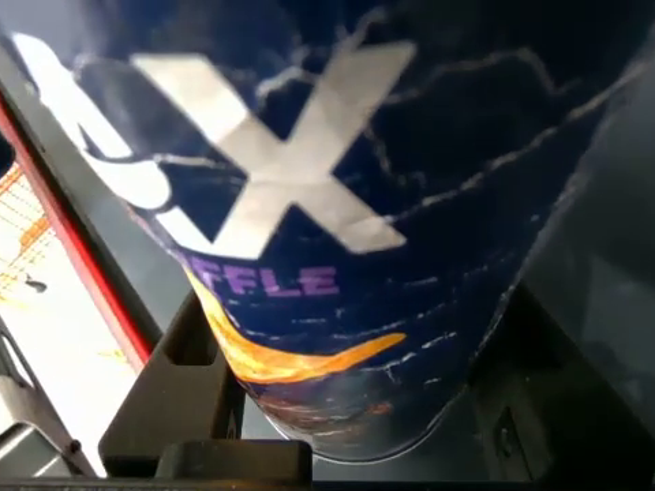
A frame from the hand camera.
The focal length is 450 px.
[request] Tell me the distance from the viewpoint to the point at <605, 242>. No need to be exact.
[reply] 16 centimeters
[request] Check which of the point at <7, 397> and the point at <62, 158> is farther from the camera.
[reply] the point at <7, 397>
[request] Distance from camera to the point at <109, 277> minus distance to the point at <648, 269>: what is it? No need to be exact.
[reply] 5 centimeters
[request] What is the distance between the camera and the point at <637, 158>? No need to be exact.
[reply] 17 centimeters
[request] Does the point at <569, 259> fall at a range of less than 39 centimeters from the camera? Write 1 for yes and 0 for no.
[reply] 1
